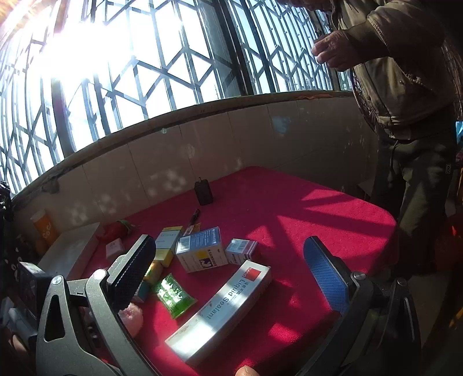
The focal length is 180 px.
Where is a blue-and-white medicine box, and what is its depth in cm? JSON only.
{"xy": [200, 250], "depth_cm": 28.4}
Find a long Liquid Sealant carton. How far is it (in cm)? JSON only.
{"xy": [222, 309], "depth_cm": 18.7}
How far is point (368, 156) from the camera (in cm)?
120.9
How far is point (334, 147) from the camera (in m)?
0.953
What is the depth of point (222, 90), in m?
0.803
